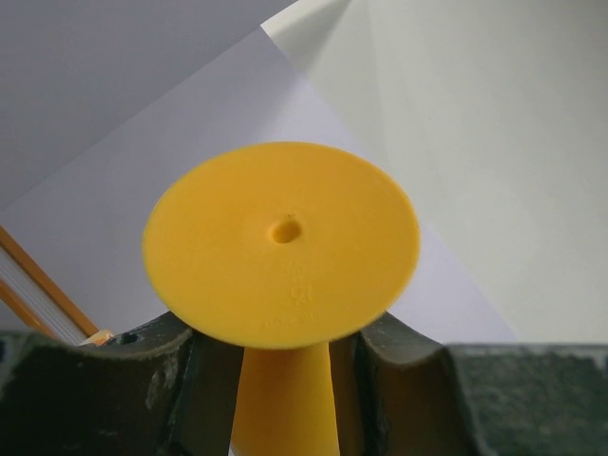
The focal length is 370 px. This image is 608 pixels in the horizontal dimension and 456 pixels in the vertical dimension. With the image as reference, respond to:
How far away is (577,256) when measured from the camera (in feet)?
2.973

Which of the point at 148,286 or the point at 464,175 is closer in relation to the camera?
the point at 148,286

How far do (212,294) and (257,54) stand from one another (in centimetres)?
86.7

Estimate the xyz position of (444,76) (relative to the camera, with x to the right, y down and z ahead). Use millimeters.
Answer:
(356, -389, 932)

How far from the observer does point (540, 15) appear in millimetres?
985

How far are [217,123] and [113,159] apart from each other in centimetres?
23.1

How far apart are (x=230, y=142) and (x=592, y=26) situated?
103.0 centimetres

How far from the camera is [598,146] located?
3.150ft

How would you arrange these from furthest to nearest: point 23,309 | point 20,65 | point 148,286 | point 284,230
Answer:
point 148,286 > point 20,65 > point 23,309 > point 284,230

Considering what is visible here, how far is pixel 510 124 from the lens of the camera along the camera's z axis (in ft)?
3.073

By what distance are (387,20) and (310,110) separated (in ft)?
1.130

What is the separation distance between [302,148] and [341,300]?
57 mm

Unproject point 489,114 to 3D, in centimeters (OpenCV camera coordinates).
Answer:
(47.2, -29.4, 93.3)

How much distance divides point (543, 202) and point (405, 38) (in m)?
0.539

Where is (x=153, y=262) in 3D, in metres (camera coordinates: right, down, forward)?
(-0.037, 0.008, 0.091)

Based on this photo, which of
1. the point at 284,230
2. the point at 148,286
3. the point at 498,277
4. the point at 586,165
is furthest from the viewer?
the point at 586,165

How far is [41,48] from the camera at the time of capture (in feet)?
1.812

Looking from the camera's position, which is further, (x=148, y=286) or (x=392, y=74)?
(x=392, y=74)

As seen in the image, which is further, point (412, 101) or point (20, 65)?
point (412, 101)

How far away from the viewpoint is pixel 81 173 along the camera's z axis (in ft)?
2.531

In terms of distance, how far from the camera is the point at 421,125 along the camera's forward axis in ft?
2.973

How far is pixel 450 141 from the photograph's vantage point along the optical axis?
0.910m

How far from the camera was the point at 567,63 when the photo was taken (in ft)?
3.214
